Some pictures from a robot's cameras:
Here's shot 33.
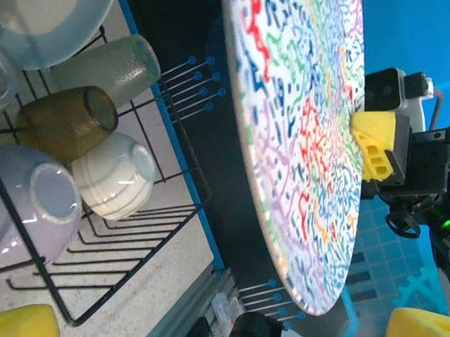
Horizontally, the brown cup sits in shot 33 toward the left.
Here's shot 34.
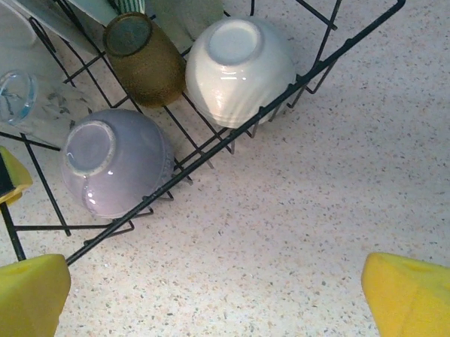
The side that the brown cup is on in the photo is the left.
